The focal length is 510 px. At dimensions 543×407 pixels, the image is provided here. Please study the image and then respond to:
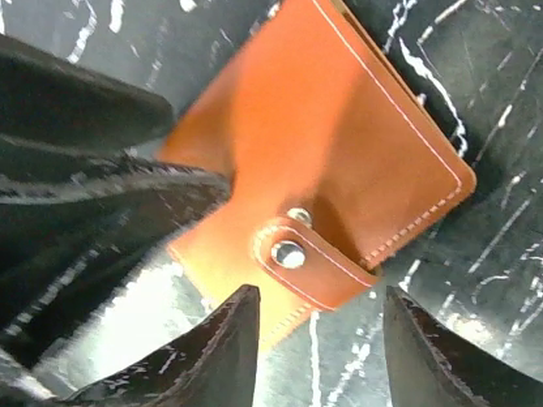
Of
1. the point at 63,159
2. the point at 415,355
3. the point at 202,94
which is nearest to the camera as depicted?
the point at 415,355

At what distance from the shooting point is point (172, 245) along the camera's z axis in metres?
0.193

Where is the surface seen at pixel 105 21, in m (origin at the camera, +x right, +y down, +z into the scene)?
(-0.062, -0.069, 0.205)

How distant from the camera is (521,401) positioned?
0.206 feet

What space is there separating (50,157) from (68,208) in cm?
1.7

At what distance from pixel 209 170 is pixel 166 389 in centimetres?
10.8

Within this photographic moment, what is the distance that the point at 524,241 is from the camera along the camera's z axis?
143mm

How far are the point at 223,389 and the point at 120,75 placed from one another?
0.483 feet

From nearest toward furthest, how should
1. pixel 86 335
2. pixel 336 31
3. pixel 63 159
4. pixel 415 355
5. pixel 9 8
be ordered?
1. pixel 415 355
2. pixel 63 159
3. pixel 336 31
4. pixel 9 8
5. pixel 86 335

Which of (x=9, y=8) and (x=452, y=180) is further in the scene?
(x=9, y=8)

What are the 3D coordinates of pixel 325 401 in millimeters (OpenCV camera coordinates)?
(21, 76, 190)

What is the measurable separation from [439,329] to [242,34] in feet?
0.394

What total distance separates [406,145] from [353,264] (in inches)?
1.55

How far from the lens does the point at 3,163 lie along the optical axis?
10.4cm

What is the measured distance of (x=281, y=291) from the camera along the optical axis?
0.565ft

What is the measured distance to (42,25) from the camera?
0.729 feet

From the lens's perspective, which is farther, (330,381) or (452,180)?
(330,381)

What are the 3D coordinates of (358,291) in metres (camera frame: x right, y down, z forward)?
(0.027, 0.028, 0.158)

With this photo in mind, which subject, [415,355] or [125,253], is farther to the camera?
[125,253]

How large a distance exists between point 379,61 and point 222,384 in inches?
3.65

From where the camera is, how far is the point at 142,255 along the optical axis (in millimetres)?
159

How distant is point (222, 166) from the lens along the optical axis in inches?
6.87

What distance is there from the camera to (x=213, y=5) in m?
0.181
